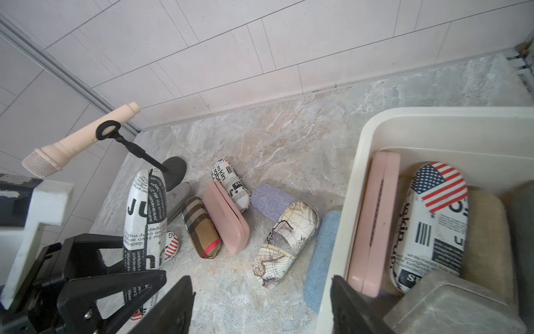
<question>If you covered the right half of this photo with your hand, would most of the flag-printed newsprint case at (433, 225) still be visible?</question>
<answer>No</answer>
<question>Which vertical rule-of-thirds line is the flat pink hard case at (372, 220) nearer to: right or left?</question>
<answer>Right</answer>
